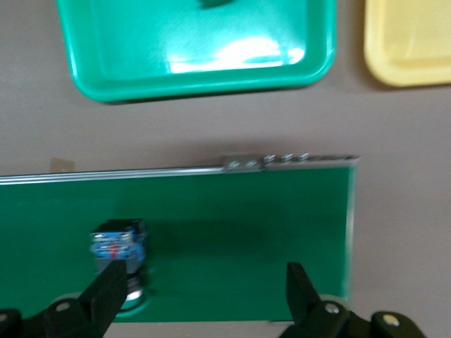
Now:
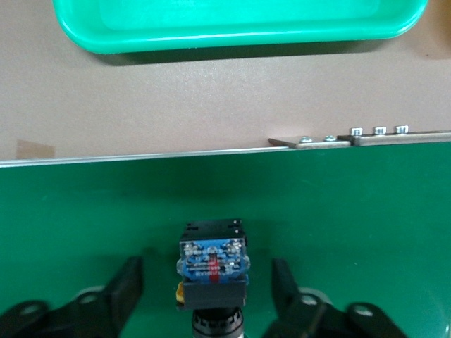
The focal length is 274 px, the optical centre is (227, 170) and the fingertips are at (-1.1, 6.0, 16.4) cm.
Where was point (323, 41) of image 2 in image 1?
[257, 88]
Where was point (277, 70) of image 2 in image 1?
[229, 105]
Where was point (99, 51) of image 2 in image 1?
[100, 99]
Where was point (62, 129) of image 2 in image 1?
[79, 150]
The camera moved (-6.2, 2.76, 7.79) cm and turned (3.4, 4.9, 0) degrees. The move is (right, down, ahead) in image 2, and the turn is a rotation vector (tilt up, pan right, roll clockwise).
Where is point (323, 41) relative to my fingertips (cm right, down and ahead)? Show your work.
Match in image 1: (257, 88)
Lens distortion: small
With the camera's turn undone = (257, 88) rotated by (-3.4, -4.9, 0) degrees = (233, 106)
Parallax in x = 233 - 323 = -90 px
Pixels from centre = 233 - 227 = 6 px
Depth = (focal length · move right - pixels from centre · move ahead) / parallax = (274 · (-6.2) - 6 · 7.79) / (-90) = (-1698.8 - 46.74) / (-90) = -1745.54 / (-90) = 19.4 cm
Right of the camera = (x - centre x) · depth / focal length = (323 - 227) · 19.4 / 274 = 6.8 cm
Down from the camera = (y - centre y) · depth / focal length = (41 - 170) · 19.4 / 274 = -9.1 cm
From the fingertips = (right, down, depth) - fingertips = (6.8, -9.1, 19.4) - (-1.1, 6.0, 16.4) = (7.9, -15.1, 3.0) cm
Is that point where the fingertips would close? no
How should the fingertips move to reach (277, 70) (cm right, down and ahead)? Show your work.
Match in image 1: (229, 105)
Lens distortion: small
With the camera's turn undone = (229, 105) rotated by (-3.4, -4.9, 0) degrees = (206, 122)
Parallax in x = 206 - 277 = -71 px
Pixels from centre = 206 - 227 = -21 px
Depth = (focal length · move right - pixels from centre · move ahead) / parallax = (274 · (-6.2) - (-21) · 7.79) / (-71) = (-1698.8 - (-163.59)) / (-71) = -1535.21 / (-71) = 21.6 cm
Right of the camera = (x - centre x) · depth / focal length = (277 - 227) · 21.6 / 274 = 3.9 cm
Down from the camera = (y - centre y) · depth / focal length = (70 - 170) · 21.6 / 274 = -7.9 cm
From the fingertips = (right, down, depth) - fingertips = (3.9, -7.9, 21.6) - (-1.1, 6.0, 16.4) = (5.0, -13.9, 5.2) cm
Is that point where the fingertips would close? no
